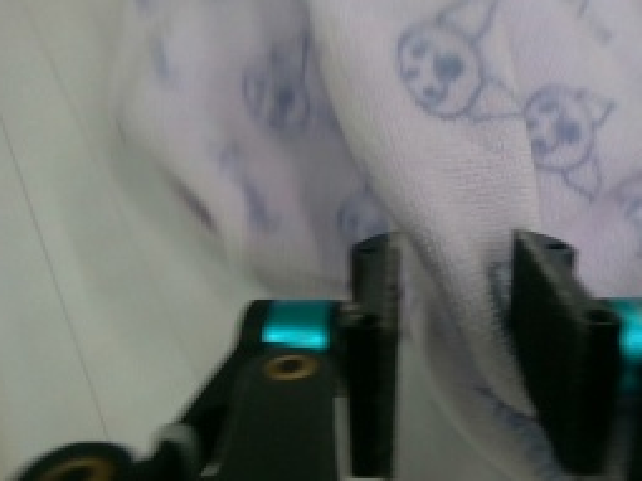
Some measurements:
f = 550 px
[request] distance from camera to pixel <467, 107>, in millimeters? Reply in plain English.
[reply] From the lens, pixel <467, 107> is about 117 mm away.
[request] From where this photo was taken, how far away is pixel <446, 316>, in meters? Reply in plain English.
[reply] Measured from the camera, pixel <446, 316> is 0.114 m away.
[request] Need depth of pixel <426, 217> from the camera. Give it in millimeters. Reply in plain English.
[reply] The range from the camera to pixel <426, 217> is 107 mm.
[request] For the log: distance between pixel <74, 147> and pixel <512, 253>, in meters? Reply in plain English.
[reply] The real-world distance between pixel <74, 147> and pixel <512, 253> is approximately 0.162 m.
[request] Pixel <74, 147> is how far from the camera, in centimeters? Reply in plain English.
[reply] The camera sees pixel <74, 147> at a depth of 20.4 cm.
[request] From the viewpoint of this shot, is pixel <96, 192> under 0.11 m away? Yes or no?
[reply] no
